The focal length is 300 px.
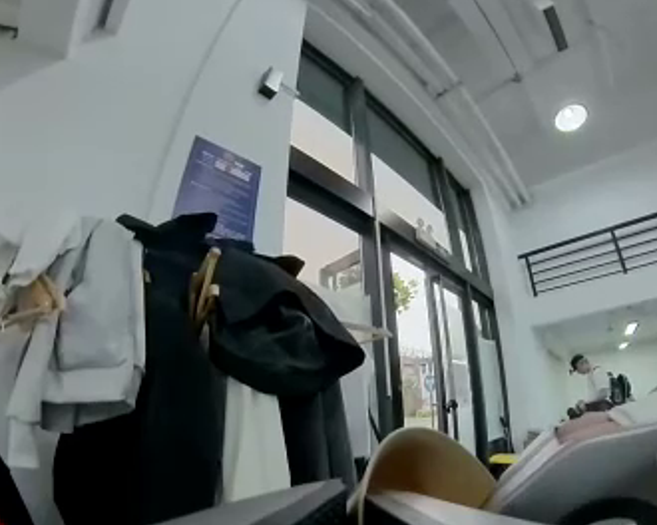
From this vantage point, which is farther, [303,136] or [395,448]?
[303,136]

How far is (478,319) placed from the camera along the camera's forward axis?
3654 millimetres

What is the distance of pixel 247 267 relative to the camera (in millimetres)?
612

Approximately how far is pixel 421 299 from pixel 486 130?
3144 millimetres

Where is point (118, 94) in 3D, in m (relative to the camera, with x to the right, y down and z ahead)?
(-0.788, -0.679, 1.006)

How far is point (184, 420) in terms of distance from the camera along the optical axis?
411 millimetres

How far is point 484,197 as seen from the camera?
4858 millimetres

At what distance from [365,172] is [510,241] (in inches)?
148.03

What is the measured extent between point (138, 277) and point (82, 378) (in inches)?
9.08

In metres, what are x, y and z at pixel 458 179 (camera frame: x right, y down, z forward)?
(2.183, -1.480, 4.954)

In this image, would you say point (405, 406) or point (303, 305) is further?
point (405, 406)

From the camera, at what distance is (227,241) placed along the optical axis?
32.64 inches

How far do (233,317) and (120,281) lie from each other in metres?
0.238

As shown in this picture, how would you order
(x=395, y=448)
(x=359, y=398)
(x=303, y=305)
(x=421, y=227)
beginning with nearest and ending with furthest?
(x=395, y=448) < (x=303, y=305) < (x=359, y=398) < (x=421, y=227)

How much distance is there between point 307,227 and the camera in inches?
83.05

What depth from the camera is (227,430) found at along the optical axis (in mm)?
438

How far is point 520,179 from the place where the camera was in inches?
201.14

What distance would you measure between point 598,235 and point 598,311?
1.365 m

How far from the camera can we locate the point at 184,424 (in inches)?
16.03

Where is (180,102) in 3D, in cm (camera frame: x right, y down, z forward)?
(-61.2, -69.2, 118.6)

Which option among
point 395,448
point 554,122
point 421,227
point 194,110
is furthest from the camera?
point 554,122

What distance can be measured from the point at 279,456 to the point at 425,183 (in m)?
4.105

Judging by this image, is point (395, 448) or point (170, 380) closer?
point (395, 448)
